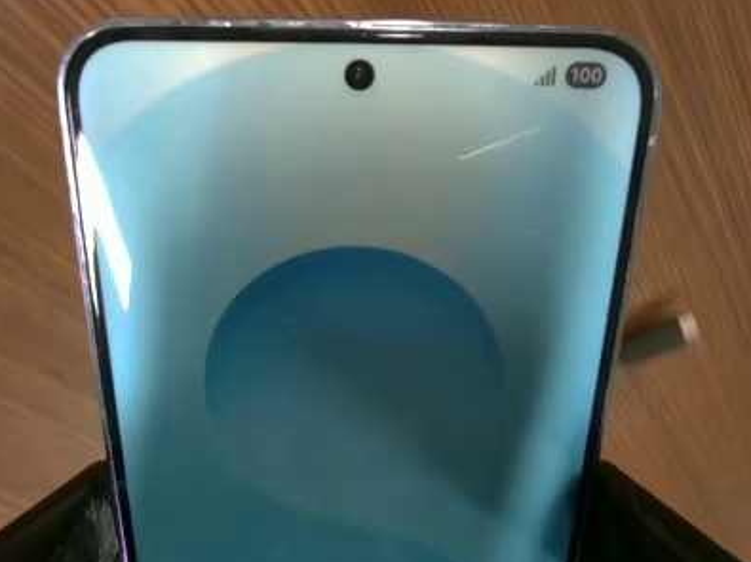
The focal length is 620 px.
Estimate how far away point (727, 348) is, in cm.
25.7
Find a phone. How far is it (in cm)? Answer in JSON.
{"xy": [354, 181], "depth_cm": 7.4}
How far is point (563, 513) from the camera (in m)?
0.089
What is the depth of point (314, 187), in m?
0.075
